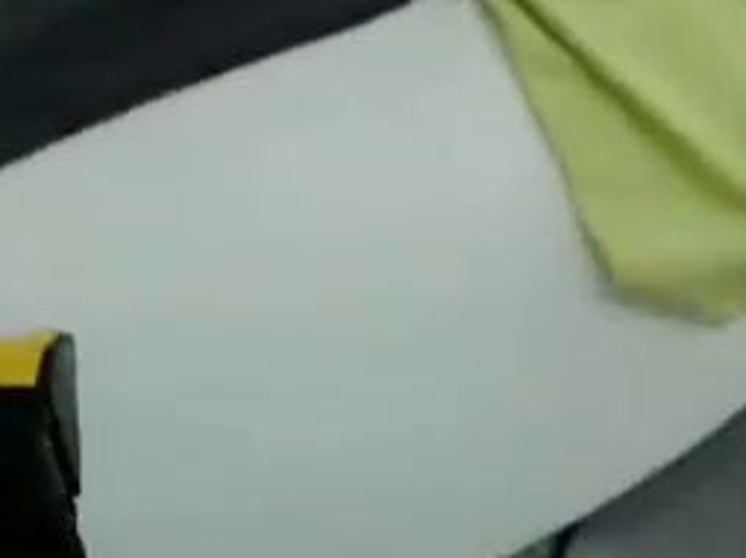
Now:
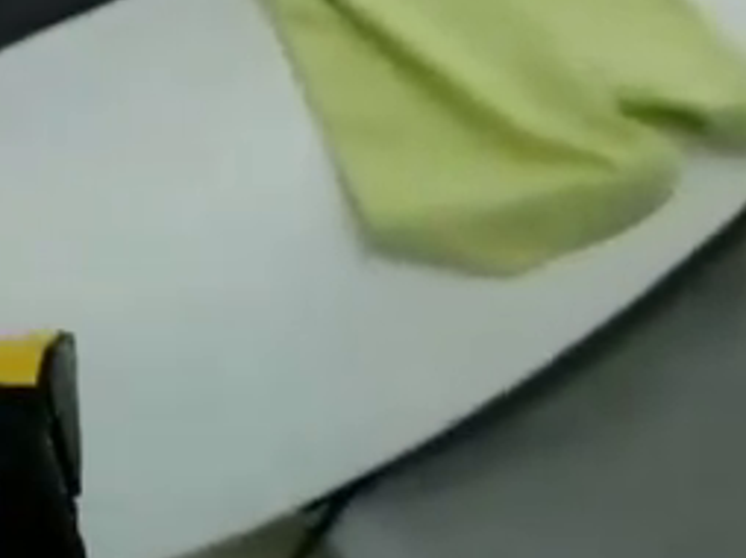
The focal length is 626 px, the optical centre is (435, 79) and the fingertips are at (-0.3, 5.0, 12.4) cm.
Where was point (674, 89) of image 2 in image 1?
out of view
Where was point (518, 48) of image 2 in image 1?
[732, 105]
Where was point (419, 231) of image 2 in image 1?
[657, 283]
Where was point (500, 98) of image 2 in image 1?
[720, 154]
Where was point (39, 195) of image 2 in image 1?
[264, 233]
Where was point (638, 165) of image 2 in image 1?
out of view
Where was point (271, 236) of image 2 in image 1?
[517, 282]
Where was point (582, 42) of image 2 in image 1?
out of view
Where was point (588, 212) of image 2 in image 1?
out of view
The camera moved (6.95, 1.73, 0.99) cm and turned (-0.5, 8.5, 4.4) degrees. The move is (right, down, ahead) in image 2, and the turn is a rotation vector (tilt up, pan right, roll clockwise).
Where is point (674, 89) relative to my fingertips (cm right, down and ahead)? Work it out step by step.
In image 1: out of view, so can't triangulate
Estimated depth ≈ 32.6 cm
Right of the camera ≈ 13.1 cm
Down from the camera ≈ 0.6 cm
Offset = (right, down, depth) − fingertips = (13.1, 0.6, 32.6) − (-0.3, 5.0, 12.4) = (13.4, -4.4, 20.2) cm
Between the fingers? no
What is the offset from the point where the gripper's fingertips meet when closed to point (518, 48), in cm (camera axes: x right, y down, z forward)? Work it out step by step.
In image 1: (732, 105)
Lens distortion: too large to triangulate
Estimated depth ≈ 32.3 cm
Right of the camera = (x − centre x) × depth / focal length = (518 − 435) × 32.3 / 626 = 4.3 cm
Down from the camera = (y − centre y) × depth / focal length = (48 − 79) × 32.3 / 626 = -1.6 cm
Offset = (right, down, depth) − fingertips = (4.3, -1.6, 32.3) − (-0.3, 5.0, 12.4) = (4.6, -6.6, 19.9) cm
Between the fingers? no
